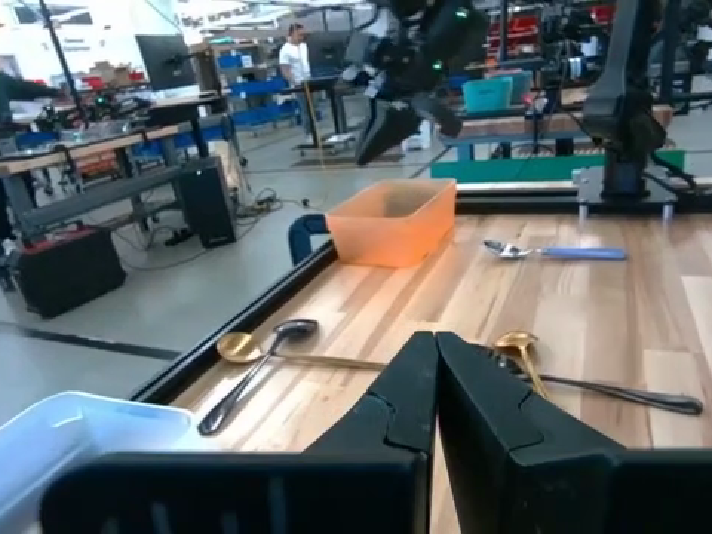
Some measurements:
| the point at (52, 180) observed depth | 356cm |
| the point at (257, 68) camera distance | 493cm |
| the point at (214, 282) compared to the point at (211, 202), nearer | the point at (214, 282) |
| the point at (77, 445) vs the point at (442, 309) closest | the point at (77, 445) |
